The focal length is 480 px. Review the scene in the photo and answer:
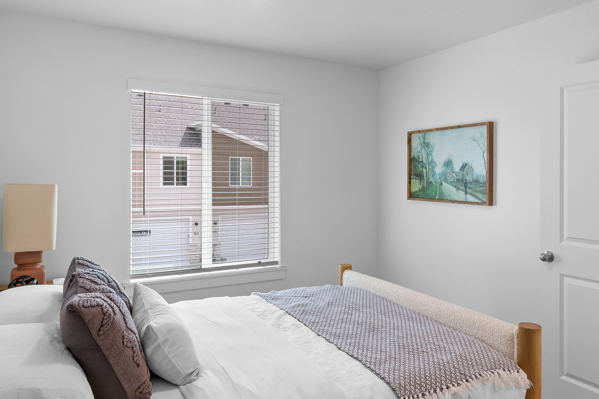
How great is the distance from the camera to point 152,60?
12.1 ft

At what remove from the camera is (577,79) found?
8.69 ft

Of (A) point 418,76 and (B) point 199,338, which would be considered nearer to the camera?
(B) point 199,338

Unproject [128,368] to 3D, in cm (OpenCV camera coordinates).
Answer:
(-53, 53, 148)

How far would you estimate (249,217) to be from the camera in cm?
413

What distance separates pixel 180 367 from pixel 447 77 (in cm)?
316

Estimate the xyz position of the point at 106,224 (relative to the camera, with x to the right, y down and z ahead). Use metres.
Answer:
(-1.38, 0.19, 3.54)

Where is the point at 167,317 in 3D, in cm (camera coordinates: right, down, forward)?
(-50, 46, 185)

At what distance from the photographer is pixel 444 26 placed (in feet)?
11.0

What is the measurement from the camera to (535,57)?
3.13 metres

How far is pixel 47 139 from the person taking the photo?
3.39 metres

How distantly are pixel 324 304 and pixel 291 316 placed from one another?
0.23 metres

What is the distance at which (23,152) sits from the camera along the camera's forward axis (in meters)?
3.33

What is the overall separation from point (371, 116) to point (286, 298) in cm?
239

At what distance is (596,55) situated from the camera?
2749 mm

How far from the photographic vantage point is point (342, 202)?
14.7 ft

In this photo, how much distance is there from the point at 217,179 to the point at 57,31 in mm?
1452

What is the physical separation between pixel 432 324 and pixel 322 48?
258cm

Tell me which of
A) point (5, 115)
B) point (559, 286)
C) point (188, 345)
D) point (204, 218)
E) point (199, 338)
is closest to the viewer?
point (188, 345)

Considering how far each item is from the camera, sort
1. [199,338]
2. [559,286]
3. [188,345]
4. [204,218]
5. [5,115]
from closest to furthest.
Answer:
[188,345] → [199,338] → [559,286] → [5,115] → [204,218]

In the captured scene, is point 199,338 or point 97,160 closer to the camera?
point 199,338

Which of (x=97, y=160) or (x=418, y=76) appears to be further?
(x=418, y=76)

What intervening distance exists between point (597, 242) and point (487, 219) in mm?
988
